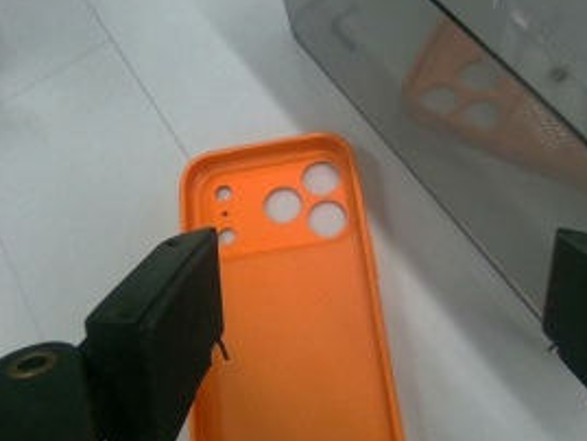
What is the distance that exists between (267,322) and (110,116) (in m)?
0.134

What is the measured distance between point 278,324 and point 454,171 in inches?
3.85

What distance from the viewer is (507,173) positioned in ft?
0.633

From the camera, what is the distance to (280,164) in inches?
8.43

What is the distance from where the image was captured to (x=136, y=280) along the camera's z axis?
0.261ft

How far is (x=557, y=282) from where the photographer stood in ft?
0.302

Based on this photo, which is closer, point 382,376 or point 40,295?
point 382,376

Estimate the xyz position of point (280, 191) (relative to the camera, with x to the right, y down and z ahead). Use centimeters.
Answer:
(-0.5, -1.3, 21.2)

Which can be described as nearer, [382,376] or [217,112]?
[382,376]

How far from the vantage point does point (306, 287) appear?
0.191 m

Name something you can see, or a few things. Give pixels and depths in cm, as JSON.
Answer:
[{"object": "case", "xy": [297, 335], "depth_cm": 18.5}]

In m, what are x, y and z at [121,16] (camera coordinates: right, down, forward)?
(-0.093, -0.111, 0.270)

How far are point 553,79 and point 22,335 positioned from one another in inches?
10.14

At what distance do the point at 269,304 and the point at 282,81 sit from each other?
0.361ft

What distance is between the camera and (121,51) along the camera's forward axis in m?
0.261

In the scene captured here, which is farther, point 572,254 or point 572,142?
point 572,142

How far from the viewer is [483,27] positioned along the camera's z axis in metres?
0.223

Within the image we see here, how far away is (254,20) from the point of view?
0.252 metres
